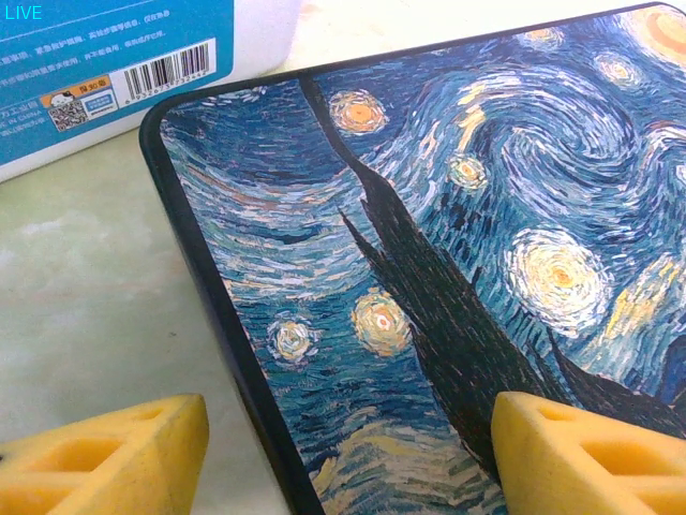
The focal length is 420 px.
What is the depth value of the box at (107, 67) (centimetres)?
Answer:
15.8 centimeters
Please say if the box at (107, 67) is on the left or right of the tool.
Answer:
left
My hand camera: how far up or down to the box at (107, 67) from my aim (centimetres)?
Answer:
up: 5.8 centimeters
